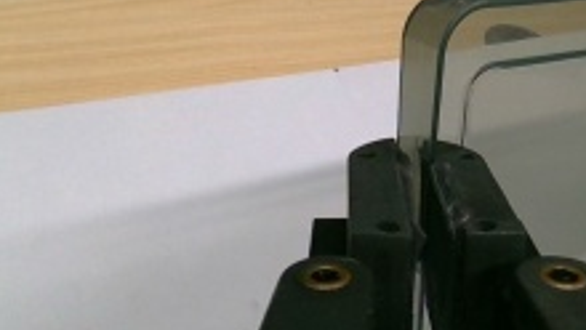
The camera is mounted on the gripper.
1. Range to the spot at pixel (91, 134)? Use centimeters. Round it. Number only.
25
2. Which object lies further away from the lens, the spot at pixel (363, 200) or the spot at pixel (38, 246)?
spot at pixel (38, 246)
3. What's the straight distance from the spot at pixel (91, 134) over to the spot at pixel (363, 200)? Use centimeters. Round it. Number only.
18
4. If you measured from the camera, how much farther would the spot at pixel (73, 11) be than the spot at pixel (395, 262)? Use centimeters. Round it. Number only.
24
